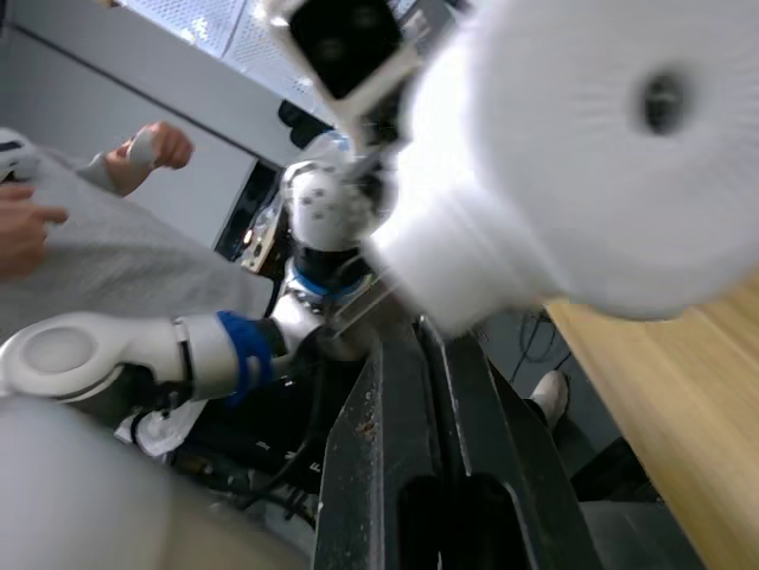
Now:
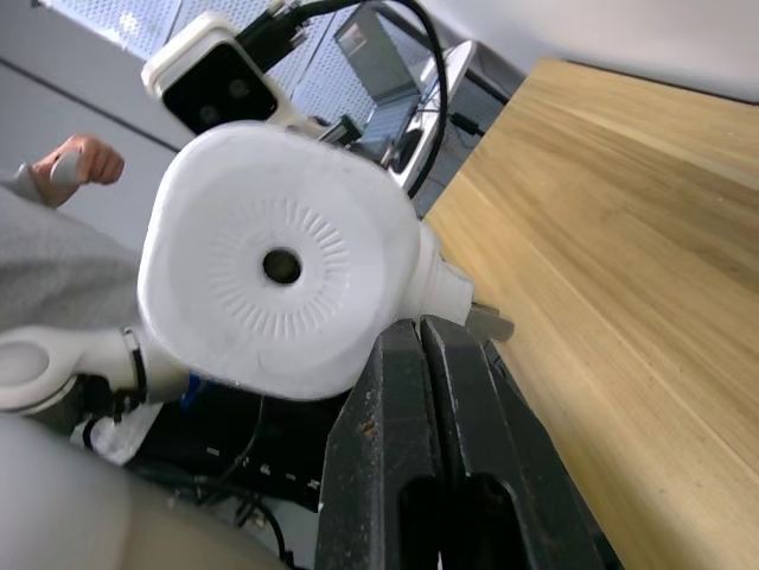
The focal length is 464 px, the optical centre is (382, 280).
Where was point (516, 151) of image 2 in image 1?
hidden
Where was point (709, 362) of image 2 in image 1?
out of view
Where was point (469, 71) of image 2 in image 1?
hidden
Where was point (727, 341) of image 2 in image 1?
out of view
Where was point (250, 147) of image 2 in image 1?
moved
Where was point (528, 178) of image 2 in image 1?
hidden
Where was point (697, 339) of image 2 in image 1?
out of view
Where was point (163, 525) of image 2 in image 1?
[204, 533]
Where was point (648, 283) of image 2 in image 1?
out of view
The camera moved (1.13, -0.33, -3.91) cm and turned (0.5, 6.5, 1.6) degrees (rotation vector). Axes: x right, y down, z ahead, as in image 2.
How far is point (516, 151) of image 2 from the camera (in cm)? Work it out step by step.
Match in image 1: hidden, so can't triangulate
Depth by eye ~ 61.0 cm
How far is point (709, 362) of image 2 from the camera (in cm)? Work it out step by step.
Match in image 1: out of view, so can't triangulate
Depth by eye ~ 29.8 cm
